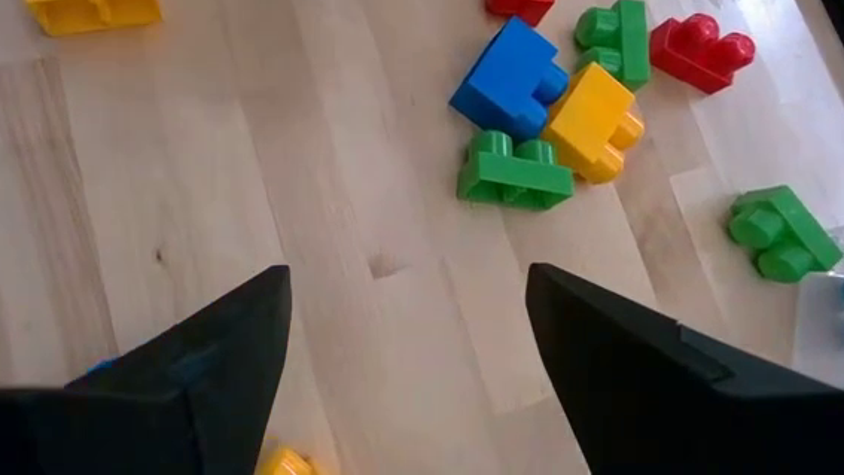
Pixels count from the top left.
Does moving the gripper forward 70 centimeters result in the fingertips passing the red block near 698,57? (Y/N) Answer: Y
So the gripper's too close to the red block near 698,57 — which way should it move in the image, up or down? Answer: down
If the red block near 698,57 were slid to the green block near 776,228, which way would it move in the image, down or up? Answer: down
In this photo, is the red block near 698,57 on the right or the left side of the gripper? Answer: right
